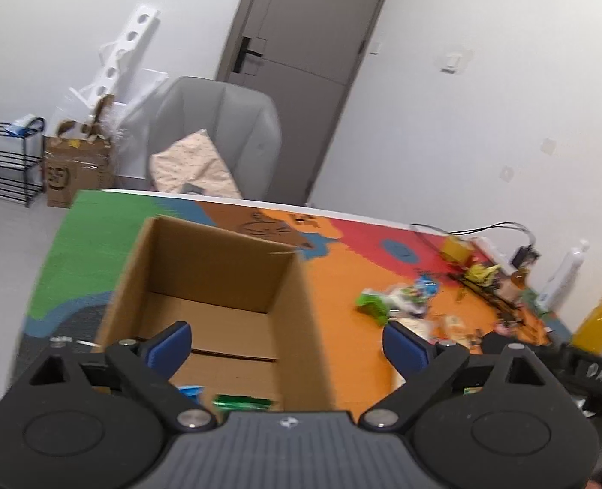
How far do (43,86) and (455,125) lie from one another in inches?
89.55

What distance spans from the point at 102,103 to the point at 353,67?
160.6cm

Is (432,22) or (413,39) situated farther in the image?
(413,39)

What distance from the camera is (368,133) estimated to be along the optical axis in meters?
1.82

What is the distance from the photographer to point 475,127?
3.695 feet

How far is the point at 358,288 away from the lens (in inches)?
19.95

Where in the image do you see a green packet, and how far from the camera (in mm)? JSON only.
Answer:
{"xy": [242, 403], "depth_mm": 253}

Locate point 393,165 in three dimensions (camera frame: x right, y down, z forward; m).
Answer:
(0.488, -0.414, 1.600)

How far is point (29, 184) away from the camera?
55.57 inches

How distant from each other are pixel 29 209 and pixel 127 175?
2.232 ft

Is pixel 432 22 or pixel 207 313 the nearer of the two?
pixel 207 313

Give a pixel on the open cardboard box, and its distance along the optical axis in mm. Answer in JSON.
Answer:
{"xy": [223, 288], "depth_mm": 346}

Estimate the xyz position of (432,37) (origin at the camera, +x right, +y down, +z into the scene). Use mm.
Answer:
(705, -1088, 1322)

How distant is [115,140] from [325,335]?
1628 mm

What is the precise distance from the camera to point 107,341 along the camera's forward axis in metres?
0.17

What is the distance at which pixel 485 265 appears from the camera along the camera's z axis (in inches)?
32.85

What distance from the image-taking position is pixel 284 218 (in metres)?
0.63

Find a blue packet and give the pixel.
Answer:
[191, 391]

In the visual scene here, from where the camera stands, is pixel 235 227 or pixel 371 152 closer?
pixel 235 227

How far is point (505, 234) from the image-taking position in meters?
0.99
